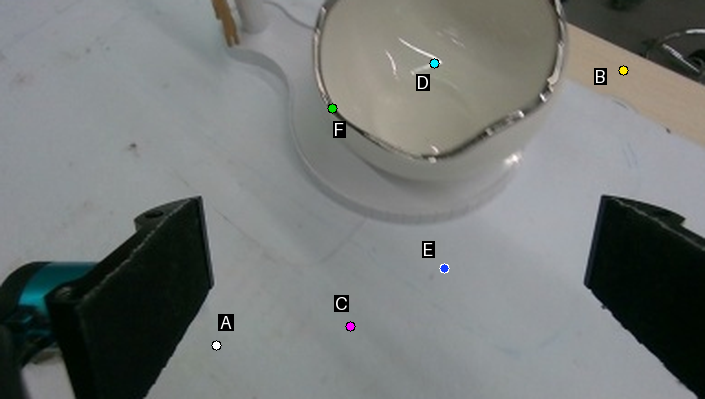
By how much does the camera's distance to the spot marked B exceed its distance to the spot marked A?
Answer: Seen from the camera, the spot marked B lies further off than the spot marked A by about 10.3 cm.
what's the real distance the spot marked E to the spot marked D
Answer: A string stretched from the spot marked E to the spot marked D would measure 13.8 cm.
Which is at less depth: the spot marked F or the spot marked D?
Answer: In the depth comparison of the spot marked F and the spot marked D, the closer one is the spot marked F.
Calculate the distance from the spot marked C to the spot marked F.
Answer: distance from the spot marked C to the spot marked F is roughly 12.2 cm
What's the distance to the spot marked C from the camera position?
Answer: From where the picture was taken, the spot marked C is about 22.7 cm away.
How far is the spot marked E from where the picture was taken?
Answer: The distance between the lens and the spot marked E is 24.0 cm.
